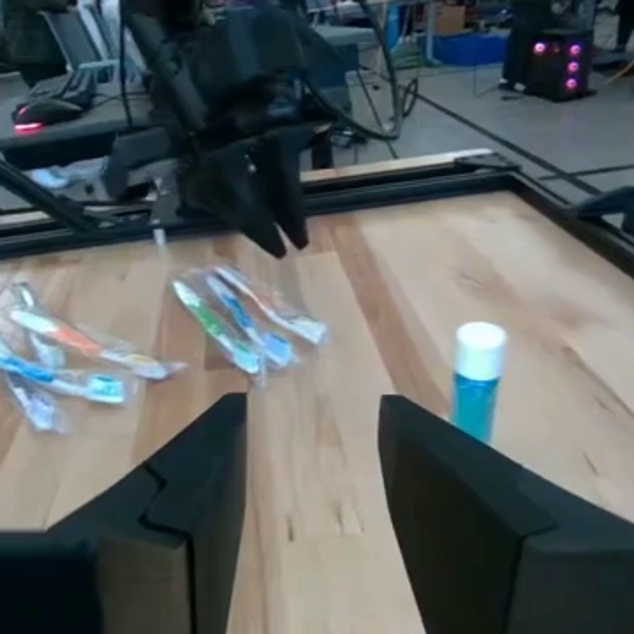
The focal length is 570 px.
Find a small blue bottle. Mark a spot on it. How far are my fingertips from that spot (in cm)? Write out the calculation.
Where the fingertips would meet: pixel (315, 416), depth ≈ 10.9 cm
Small blue bottle: pixel (479, 337), depth ≈ 27.1 cm
Ahead = object depth - fingertip depth = 27.1 - 10.9 = 16.2 cm
Right of the fingertips ≈ 9.4 cm
Down from the fingertips ≈ -1.0 cm
Straight-line distance = sqrt(ahead^2 + right^2 + down^2) = sqrt(16.2^2 + 9.4^2 + (-1.0)^2) = 18.8 cm
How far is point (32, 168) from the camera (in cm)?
100.3
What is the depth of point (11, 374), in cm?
44.9
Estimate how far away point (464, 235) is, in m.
0.59
